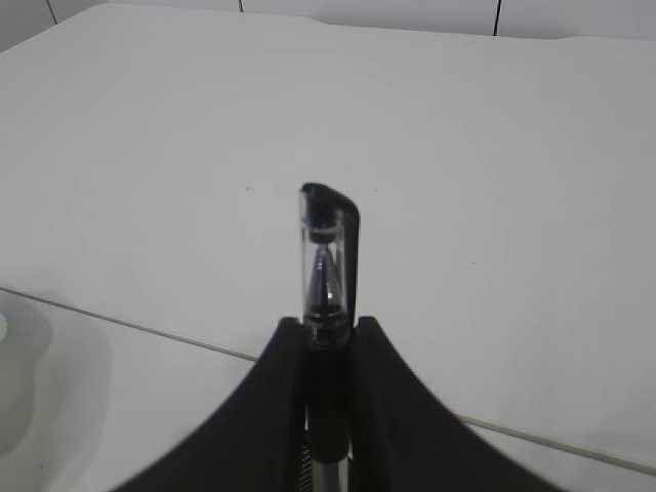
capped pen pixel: [328, 267]
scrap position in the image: Not in the image.
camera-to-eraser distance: No eraser in this image.
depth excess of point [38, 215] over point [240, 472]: 40.5 cm.
